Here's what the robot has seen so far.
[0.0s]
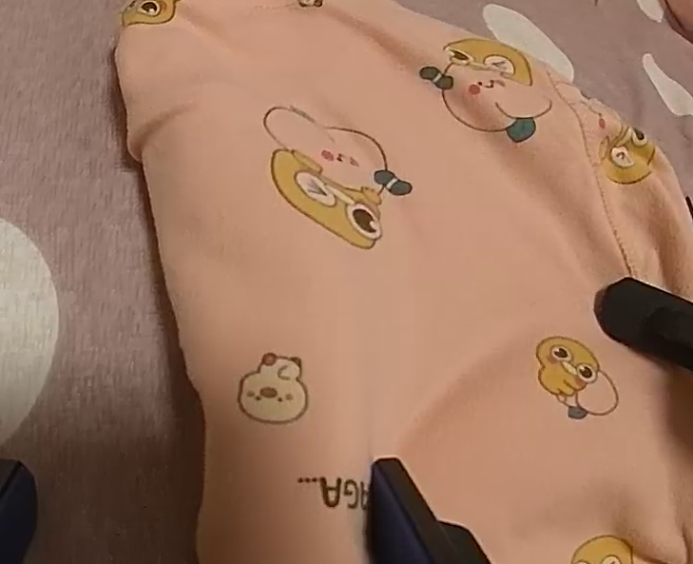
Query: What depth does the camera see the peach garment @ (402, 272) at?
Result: 0.140 m
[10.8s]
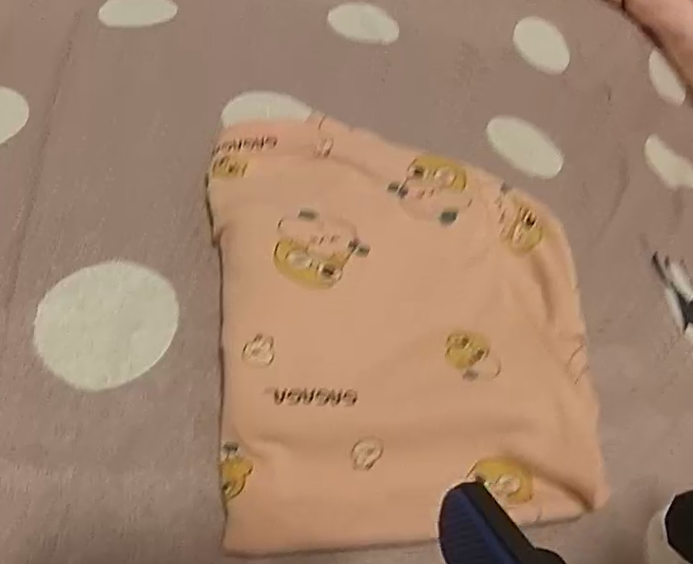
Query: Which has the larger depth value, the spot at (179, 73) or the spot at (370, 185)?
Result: The spot at (179, 73)
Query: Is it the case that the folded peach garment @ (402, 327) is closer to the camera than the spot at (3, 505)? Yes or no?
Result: No
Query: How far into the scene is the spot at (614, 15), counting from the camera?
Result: 0.590 m
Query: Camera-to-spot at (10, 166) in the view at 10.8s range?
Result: 0.295 m
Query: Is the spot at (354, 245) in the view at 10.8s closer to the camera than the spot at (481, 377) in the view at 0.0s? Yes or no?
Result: No
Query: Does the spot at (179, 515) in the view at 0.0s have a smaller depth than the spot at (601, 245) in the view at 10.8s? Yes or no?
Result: Yes
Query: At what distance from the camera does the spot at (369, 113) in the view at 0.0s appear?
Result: 0.163 m
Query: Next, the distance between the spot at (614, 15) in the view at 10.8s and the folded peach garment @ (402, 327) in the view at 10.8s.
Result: 0.560 m
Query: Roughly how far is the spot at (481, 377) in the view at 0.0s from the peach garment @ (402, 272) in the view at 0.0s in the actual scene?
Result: 0.032 m
